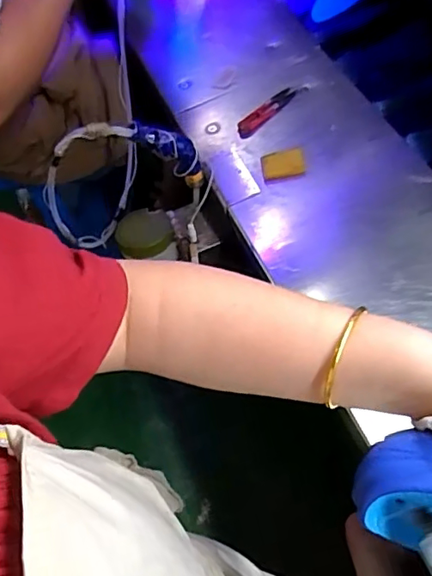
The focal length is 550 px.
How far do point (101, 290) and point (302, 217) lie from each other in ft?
1.370

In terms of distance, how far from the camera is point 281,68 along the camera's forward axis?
841 mm

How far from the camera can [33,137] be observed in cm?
96.5

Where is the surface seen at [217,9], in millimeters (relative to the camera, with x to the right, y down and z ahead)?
(3, -458, 953)

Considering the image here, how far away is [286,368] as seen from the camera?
1.027 ft

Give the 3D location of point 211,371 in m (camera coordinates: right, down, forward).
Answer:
(-0.003, 0.052, 0.339)

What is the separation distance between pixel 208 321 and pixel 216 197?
41.7 cm

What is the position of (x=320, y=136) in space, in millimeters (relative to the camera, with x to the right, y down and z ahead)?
(136, -195, 733)

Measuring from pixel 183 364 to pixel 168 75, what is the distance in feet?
2.155

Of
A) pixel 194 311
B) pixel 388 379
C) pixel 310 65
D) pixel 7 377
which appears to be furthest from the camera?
pixel 310 65

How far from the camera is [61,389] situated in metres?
0.302

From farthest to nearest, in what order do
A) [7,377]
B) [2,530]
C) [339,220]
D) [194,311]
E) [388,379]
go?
[339,220] > [194,311] > [388,379] > [7,377] > [2,530]

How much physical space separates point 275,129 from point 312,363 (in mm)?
518

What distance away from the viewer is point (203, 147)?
77.9 cm

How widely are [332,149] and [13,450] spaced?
0.598m

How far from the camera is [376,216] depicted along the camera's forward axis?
0.666m

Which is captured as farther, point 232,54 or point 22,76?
point 232,54

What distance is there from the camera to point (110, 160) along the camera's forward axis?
1049 mm

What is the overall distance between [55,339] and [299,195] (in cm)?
47.5

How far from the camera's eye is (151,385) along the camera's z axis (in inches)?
51.51

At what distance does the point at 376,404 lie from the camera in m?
0.303

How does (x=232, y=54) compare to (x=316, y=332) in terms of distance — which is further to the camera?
(x=232, y=54)
